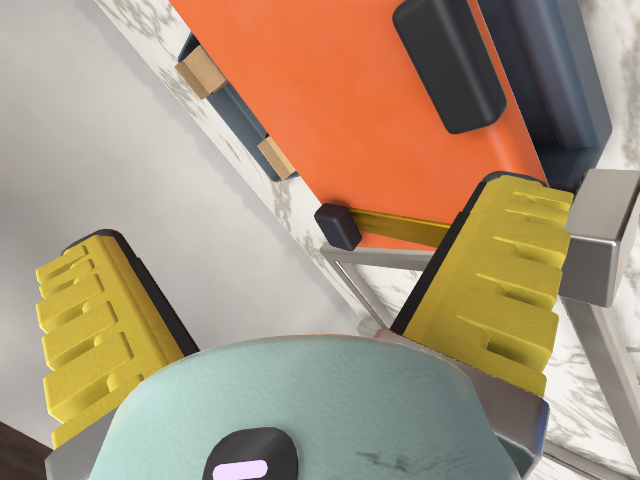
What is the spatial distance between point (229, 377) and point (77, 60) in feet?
2.654

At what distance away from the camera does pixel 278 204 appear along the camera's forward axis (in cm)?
72.1

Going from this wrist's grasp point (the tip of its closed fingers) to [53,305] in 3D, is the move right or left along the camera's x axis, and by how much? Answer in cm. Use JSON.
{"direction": "left", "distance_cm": 5.9}

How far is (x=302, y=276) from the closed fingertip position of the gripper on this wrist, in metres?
0.795

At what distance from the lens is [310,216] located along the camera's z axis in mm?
666

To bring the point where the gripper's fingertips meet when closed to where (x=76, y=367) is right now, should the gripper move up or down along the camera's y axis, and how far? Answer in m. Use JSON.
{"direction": "down", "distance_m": 0.026}

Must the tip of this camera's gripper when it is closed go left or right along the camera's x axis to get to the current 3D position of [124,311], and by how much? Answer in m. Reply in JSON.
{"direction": "left", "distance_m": 0.039}

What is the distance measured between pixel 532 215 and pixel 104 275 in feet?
0.363

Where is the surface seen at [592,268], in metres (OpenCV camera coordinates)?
(0.138, 0.014, 0.173)

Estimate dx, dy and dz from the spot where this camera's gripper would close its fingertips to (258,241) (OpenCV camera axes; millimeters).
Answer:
(-144, 5, 716)

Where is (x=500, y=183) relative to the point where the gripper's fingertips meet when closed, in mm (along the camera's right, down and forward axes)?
(57, -15, -21)

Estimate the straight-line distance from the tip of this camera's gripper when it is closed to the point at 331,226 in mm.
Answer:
169

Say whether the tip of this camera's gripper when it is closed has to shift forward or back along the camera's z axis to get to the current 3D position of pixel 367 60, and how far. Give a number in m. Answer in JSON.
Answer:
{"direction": "forward", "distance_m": 0.059}

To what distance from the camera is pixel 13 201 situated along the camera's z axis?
58.4 centimetres

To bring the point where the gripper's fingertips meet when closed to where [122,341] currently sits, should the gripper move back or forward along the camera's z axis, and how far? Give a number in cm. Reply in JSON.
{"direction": "back", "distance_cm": 4.7}

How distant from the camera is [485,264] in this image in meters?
0.074

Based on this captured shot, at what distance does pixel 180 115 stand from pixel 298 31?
628 mm

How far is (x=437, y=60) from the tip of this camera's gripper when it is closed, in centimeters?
9.0

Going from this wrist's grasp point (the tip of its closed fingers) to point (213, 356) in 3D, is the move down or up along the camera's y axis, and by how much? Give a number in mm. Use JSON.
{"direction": "down", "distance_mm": 16}

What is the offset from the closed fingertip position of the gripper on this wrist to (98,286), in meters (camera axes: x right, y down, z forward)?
(-0.050, 0.013, -0.032)
